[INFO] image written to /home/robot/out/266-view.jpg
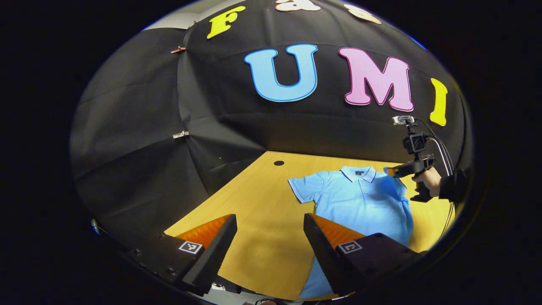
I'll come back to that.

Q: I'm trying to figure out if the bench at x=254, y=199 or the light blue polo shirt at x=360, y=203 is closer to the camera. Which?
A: the light blue polo shirt
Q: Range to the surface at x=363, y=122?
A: approximately 47.5 cm
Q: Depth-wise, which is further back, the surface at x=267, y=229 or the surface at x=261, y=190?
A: the surface at x=261, y=190
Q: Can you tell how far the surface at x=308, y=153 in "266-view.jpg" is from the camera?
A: approximately 72.0 cm
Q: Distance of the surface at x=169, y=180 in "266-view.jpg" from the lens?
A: approximately 59.7 cm
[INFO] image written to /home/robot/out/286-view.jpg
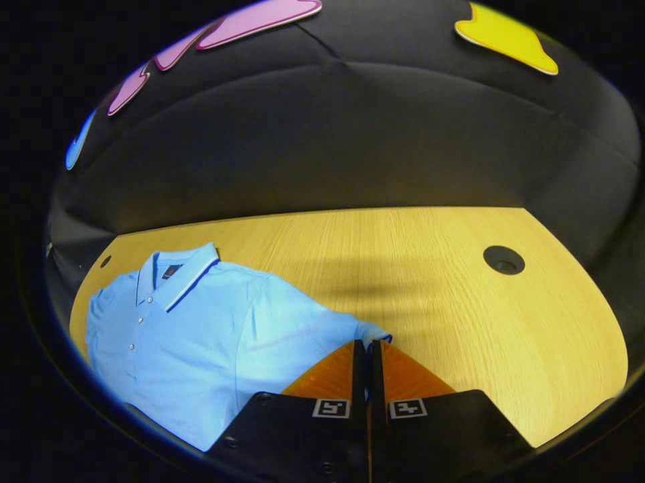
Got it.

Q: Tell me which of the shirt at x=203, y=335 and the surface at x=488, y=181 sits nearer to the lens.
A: the shirt at x=203, y=335
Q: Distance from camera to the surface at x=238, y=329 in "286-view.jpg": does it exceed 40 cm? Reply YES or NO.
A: NO
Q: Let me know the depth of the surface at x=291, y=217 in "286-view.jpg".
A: approximately 31.4 cm
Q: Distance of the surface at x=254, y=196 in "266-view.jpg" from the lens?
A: approximately 46.5 cm
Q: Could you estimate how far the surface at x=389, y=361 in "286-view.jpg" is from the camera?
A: approximately 9.2 cm
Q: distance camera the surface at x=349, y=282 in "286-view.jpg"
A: approximately 20.5 cm
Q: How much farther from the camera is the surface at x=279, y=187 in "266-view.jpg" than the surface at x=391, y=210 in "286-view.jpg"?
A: 21.8 cm
